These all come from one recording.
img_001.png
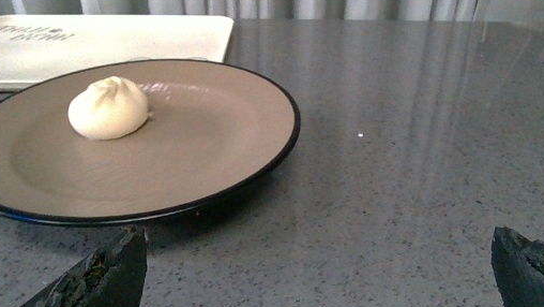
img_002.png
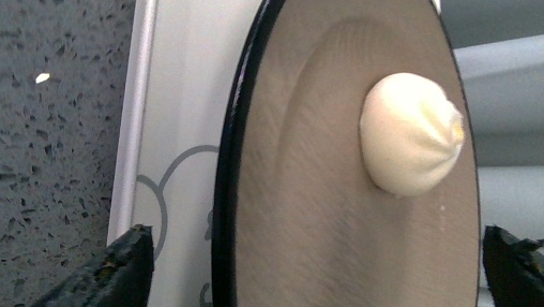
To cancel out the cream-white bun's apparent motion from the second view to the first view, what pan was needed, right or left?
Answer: Left
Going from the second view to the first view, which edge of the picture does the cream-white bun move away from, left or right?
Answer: Right
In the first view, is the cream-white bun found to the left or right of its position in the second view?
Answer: Left
